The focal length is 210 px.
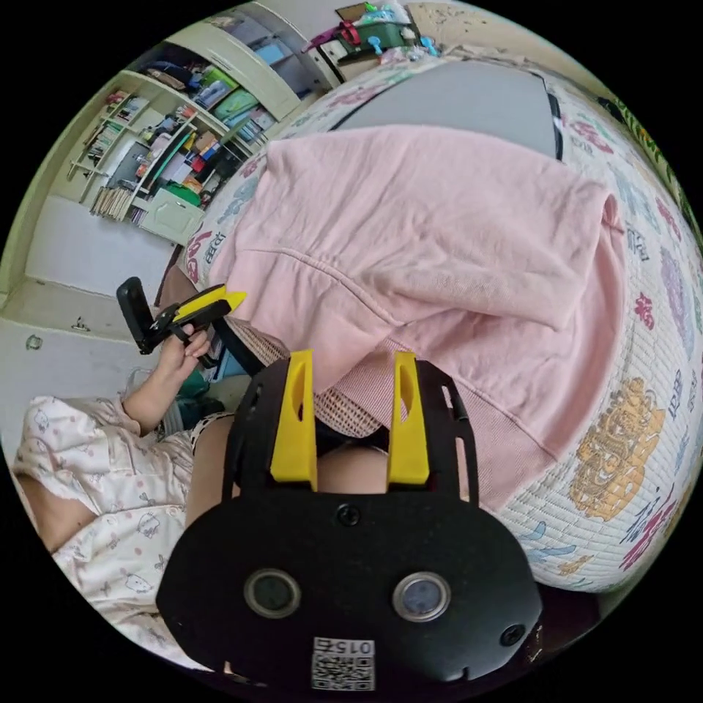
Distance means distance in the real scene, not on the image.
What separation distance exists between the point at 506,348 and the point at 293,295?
26.3 cm

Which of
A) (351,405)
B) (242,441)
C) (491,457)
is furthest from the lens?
(351,405)

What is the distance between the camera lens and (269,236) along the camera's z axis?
30.7 centimetres

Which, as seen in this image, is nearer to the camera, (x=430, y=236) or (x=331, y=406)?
(x=430, y=236)

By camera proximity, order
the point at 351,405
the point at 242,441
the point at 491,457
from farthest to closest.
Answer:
the point at 351,405 > the point at 491,457 > the point at 242,441

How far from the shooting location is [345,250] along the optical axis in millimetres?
236

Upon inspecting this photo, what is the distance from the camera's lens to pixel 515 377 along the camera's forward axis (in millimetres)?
169

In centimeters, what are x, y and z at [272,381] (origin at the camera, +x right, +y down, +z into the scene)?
(-3.7, 1.2, 9.4)

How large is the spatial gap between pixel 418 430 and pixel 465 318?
0.169 metres

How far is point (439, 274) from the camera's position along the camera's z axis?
181 mm

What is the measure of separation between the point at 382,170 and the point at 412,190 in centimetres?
6.8

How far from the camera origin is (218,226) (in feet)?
1.724

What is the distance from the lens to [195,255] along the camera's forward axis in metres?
0.561

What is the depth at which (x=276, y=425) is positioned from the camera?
0.075 m

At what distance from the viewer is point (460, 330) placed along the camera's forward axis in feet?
0.643

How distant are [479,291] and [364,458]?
0.253 m

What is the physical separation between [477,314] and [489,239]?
7.9cm

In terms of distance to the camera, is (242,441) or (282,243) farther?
(282,243)

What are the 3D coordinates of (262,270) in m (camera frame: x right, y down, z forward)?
(-0.141, -0.138, 0.301)

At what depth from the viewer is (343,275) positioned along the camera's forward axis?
22.4cm

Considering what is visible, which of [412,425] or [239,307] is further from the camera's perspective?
[239,307]

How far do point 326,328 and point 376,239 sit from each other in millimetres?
121

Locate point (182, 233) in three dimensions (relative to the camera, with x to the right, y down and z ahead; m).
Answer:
(-1.914, -1.410, 1.653)
